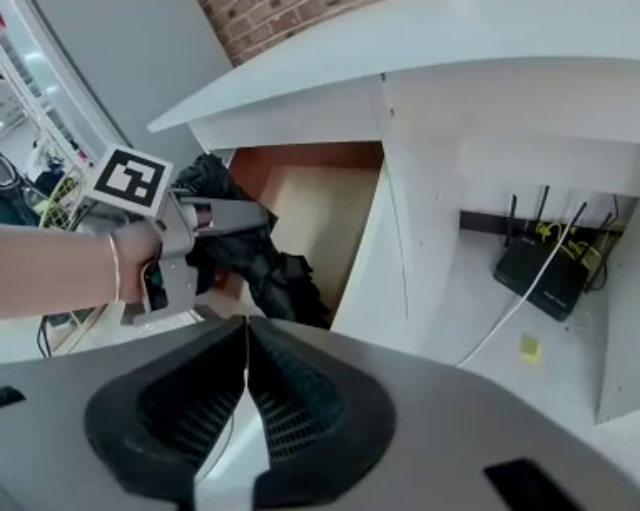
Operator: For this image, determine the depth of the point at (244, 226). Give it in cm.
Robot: approximately 24.9 centimetres
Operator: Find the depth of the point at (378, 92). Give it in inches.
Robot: approximately 6.9 inches
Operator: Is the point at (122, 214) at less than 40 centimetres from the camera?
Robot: yes
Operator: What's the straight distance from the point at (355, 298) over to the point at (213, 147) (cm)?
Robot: approximately 31.0 centimetres
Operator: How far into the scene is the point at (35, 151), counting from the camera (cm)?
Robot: approximately 208.5 centimetres
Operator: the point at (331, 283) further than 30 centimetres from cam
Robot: yes
